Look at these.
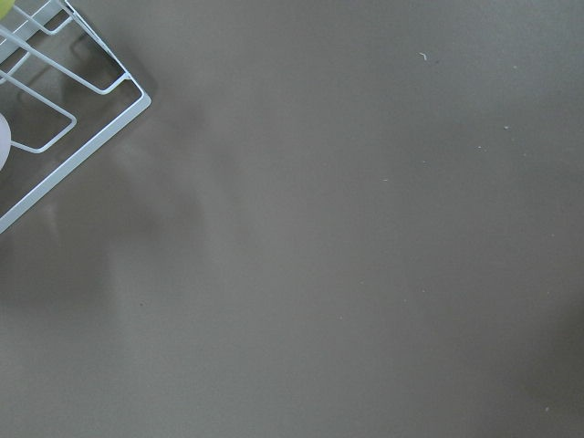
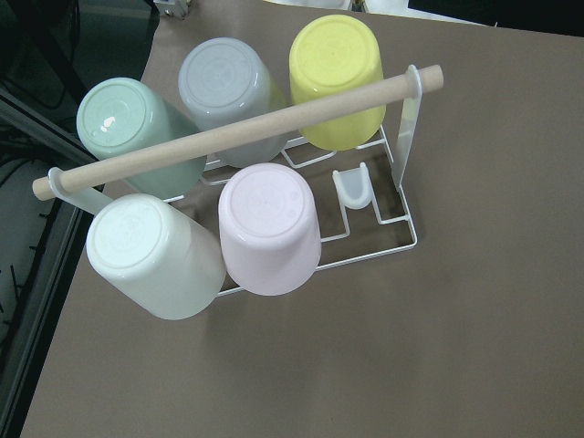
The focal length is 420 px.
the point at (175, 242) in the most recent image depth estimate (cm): 25.5
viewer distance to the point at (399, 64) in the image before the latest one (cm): 33.9
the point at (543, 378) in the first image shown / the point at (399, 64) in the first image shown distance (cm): 25.4
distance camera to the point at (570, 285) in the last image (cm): 35.9
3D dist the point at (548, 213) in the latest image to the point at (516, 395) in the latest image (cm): 15.9
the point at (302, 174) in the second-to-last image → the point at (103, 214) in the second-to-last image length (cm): 16.6
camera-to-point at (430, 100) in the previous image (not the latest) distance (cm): 33.2
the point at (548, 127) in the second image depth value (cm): 39.3
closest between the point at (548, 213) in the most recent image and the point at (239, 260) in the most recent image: point at (239, 260) in the most recent image
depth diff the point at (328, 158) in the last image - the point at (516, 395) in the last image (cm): 7.0
